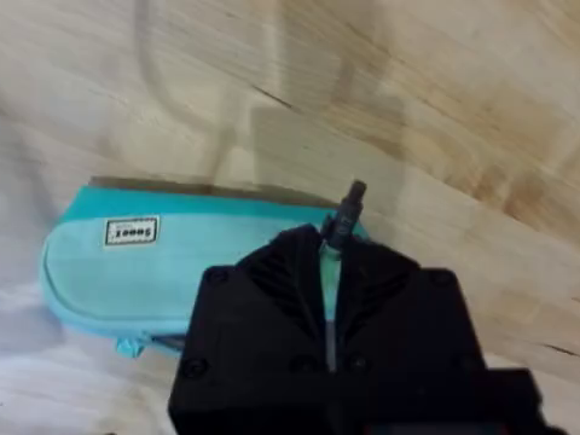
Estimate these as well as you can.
The distance between the lens and the bag at (157, 268) is 29 cm.
Pixel (80, 162) lies at roughly 32 cm from the camera.
In this image, the depth of pixel (537, 57) is roughly 30 cm.
